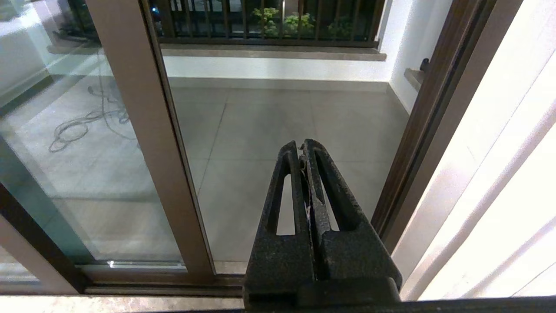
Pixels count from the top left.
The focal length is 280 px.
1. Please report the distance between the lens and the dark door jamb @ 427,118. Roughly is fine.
0.62 m
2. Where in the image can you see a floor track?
152,282
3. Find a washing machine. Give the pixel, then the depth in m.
washing machine not visible
